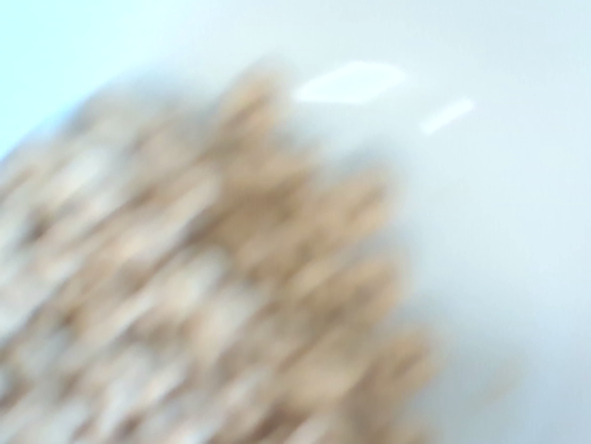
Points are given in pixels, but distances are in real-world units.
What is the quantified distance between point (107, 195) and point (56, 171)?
0.011m

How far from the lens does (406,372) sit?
0.259 metres

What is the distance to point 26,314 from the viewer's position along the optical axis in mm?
249

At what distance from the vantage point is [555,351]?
0.255 m

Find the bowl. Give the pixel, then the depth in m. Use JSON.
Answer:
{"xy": [581, 225], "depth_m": 0.254}

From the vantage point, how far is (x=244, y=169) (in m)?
0.267

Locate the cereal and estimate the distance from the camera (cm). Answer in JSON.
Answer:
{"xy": [184, 434], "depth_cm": 24.5}

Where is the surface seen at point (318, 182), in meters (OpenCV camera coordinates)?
(0.005, -0.008, 0.269)

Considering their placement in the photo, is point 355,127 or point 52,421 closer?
point 52,421

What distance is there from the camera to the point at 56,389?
0.805ft

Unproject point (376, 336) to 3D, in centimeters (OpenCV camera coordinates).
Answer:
(1.6, 2.3, 26.2)

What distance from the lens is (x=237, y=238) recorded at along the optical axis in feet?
0.860

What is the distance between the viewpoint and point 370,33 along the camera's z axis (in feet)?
0.879

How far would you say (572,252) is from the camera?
0.255 meters

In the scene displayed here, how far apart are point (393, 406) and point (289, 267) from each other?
0.035 metres

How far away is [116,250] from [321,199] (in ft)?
0.144

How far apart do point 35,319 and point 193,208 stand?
0.038 m
